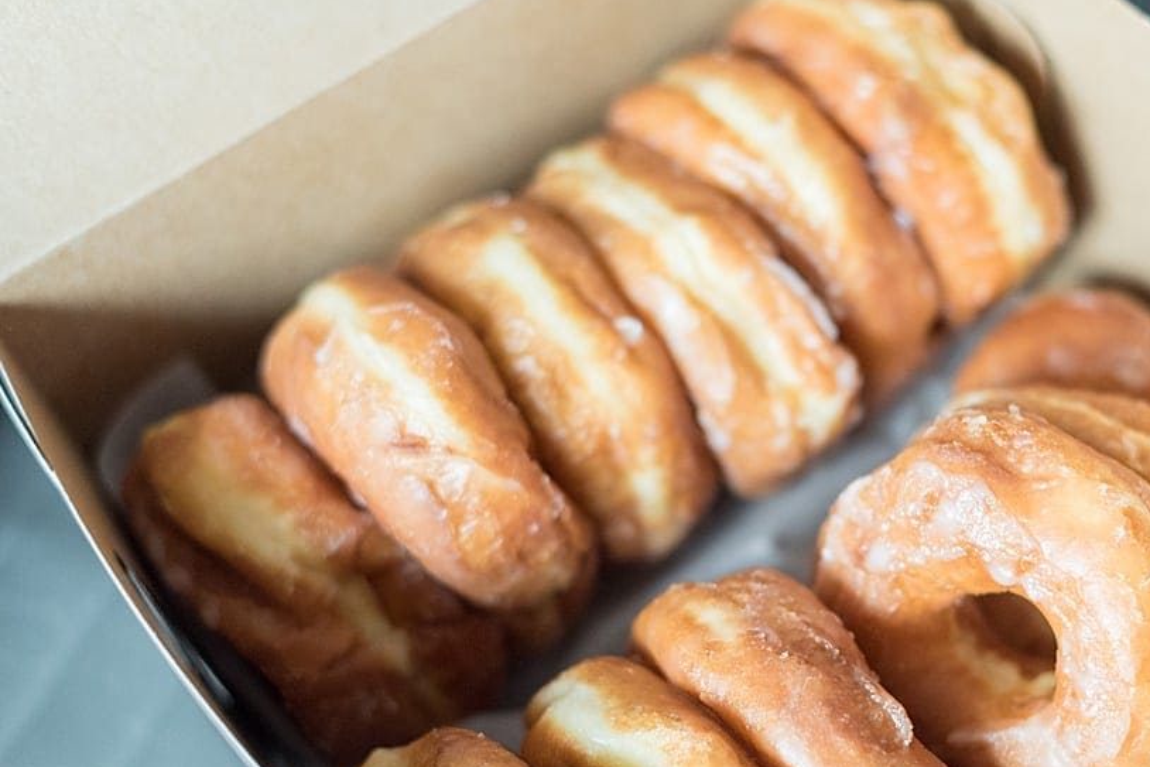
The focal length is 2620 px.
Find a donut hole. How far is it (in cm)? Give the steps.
Position in the image: (1016, 636)
Opposite edges: (983, 595), (1053, 691)
Size in the image = sqrt((1053 - 983)^2 + (691 - 595)^2) = 119 px
True size ≈ 2.5 cm
Distance = focal length * true size / size in the image = 2620 * 2.5 / 119 = 55.0 cm
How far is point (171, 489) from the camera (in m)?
0.545
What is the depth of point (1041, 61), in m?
0.598
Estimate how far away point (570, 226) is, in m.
0.566
